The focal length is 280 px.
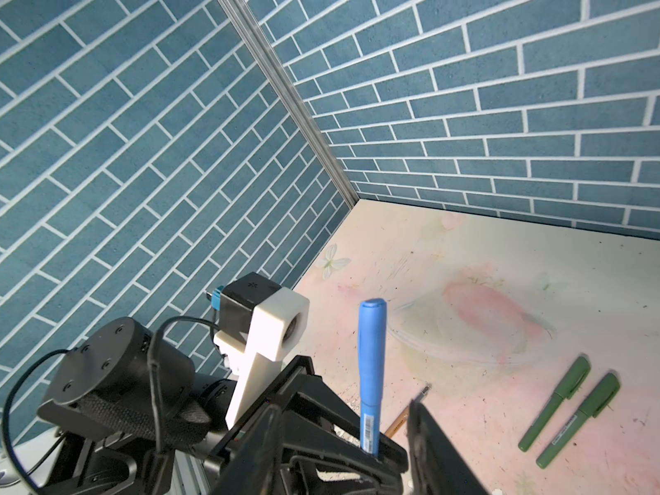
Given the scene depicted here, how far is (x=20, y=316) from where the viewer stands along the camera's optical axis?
1.623ft

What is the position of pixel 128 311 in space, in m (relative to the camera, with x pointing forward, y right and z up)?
(0.590, -0.416, -0.125)

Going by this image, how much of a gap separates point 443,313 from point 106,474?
0.474m

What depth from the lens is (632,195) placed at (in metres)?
0.377

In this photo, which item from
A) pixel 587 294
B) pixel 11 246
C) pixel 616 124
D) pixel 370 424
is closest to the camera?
pixel 370 424

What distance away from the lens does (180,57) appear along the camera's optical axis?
0.568m

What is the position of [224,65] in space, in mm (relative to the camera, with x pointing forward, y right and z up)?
(617, -222, 361)

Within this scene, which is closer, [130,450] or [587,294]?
[130,450]

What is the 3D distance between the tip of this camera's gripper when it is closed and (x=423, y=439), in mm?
30

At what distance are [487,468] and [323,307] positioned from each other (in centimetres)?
41.5

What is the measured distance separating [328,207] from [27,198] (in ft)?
2.062

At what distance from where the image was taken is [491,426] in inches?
14.29

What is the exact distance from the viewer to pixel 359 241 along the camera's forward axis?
0.744 meters

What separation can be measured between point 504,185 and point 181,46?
66.1 centimetres

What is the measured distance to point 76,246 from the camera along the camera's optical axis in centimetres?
52.3

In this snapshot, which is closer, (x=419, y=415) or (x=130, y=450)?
(x=419, y=415)

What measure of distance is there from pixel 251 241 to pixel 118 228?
270 mm

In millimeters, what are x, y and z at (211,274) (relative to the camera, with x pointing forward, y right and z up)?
(684, -284, -64)

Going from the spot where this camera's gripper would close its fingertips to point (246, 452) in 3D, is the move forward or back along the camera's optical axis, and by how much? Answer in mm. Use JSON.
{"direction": "back", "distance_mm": 22}

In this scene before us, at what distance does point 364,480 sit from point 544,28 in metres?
0.452

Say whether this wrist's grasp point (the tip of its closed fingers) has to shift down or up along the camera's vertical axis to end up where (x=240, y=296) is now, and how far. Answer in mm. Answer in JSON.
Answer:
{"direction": "up", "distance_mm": 27}

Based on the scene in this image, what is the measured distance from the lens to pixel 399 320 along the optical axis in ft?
1.755

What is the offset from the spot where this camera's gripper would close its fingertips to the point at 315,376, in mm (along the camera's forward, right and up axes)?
(115, -13, -37)

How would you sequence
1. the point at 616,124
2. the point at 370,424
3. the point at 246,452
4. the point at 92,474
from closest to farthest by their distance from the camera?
the point at 246,452 < the point at 370,424 < the point at 92,474 < the point at 616,124

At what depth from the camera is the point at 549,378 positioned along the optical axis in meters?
0.360

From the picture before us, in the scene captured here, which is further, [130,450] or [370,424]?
[130,450]

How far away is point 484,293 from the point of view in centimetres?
47.7
